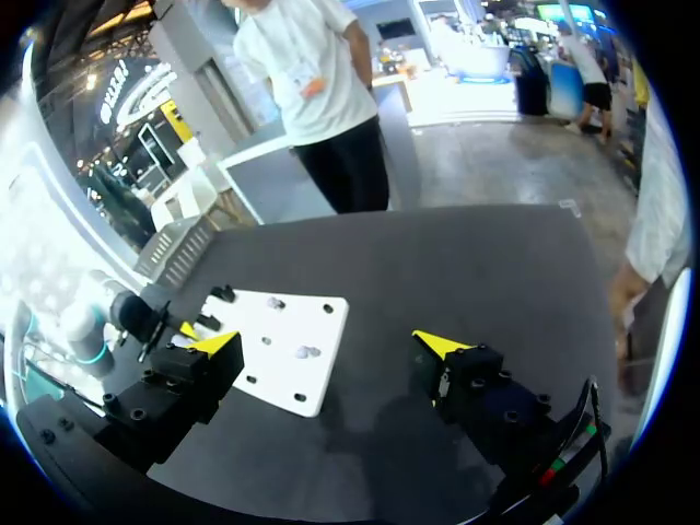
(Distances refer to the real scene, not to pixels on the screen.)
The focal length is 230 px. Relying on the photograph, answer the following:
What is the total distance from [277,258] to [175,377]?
1.231 feet

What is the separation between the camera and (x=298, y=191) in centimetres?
204.2

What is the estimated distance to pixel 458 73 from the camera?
2369 mm

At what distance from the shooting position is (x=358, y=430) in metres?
0.19

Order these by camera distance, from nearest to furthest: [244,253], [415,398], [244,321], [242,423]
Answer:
[415,398]
[242,423]
[244,321]
[244,253]

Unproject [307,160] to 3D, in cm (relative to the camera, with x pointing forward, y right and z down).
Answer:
(84.9, -11.2, -37.2)

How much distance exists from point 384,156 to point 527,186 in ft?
3.79

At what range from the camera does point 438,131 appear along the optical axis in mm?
2008

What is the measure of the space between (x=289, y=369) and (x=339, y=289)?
0.428 ft

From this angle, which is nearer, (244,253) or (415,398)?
(415,398)

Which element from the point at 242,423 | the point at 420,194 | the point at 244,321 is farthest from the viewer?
the point at 420,194

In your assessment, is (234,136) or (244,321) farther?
(234,136)

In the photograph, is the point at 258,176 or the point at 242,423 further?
the point at 258,176

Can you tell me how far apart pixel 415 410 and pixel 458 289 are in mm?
150

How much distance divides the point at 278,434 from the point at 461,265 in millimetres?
314

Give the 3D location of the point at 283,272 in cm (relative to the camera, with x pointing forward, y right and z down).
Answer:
(39.2, -9.1, 3.0)

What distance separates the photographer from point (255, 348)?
0.989 feet

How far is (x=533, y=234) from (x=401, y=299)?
0.22 metres

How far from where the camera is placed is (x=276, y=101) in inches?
27.62

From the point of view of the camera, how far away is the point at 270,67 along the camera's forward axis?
1.917 ft

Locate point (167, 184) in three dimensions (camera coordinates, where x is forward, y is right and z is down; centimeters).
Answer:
(481.9, -454.6, -192.1)

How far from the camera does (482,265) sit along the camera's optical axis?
256 millimetres

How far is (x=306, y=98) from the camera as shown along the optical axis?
2.128 feet
